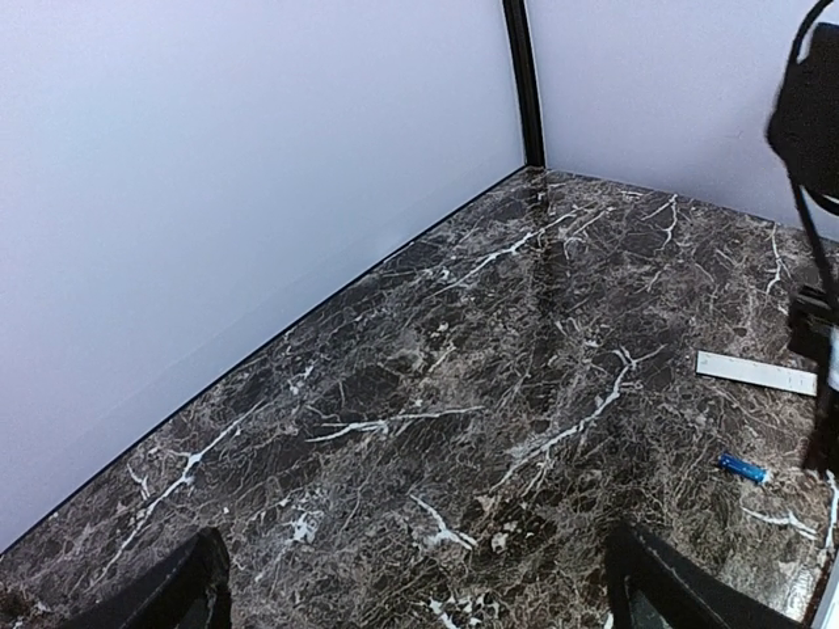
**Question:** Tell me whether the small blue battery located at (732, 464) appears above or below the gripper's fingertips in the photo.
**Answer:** Above

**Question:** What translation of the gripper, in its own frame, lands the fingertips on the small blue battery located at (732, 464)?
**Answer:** 9.9 in right, then 5.2 in down, then 5.8 in forward

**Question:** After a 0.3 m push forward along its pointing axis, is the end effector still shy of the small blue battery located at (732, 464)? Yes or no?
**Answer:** No

